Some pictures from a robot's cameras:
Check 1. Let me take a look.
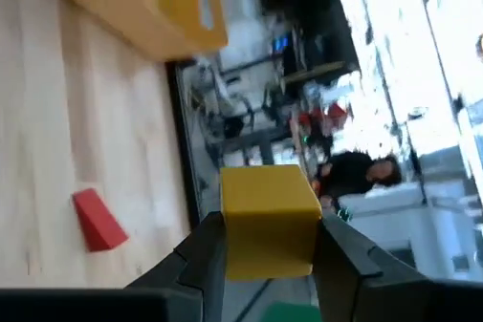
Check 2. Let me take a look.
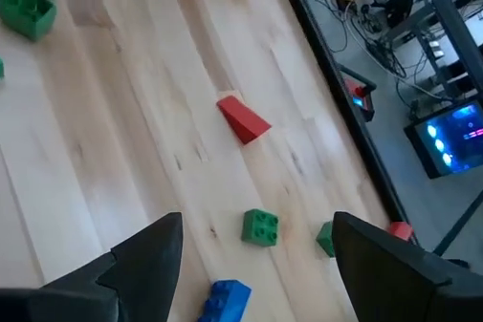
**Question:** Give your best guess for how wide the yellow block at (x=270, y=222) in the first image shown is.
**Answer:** 29 millimeters, roughly.

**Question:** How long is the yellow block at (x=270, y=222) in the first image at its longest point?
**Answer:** around 41 millimeters

